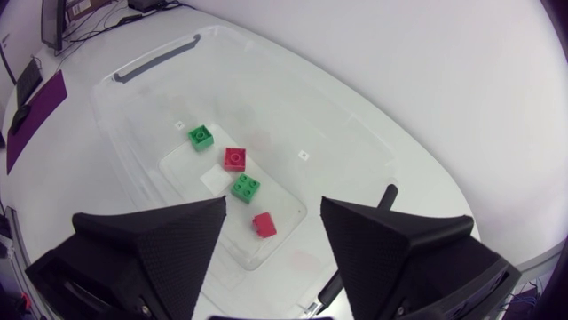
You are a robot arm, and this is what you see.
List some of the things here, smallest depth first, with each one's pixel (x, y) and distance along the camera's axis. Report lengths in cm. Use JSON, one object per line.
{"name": "red toy brick", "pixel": [264, 224], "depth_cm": 26.2}
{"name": "green toy brick", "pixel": [245, 187], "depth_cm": 28.4}
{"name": "red toy brick", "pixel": [234, 159], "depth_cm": 30.9}
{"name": "green toy brick", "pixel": [201, 137], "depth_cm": 31.8}
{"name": "clear plastic tray", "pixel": [167, 129], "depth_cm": 33.2}

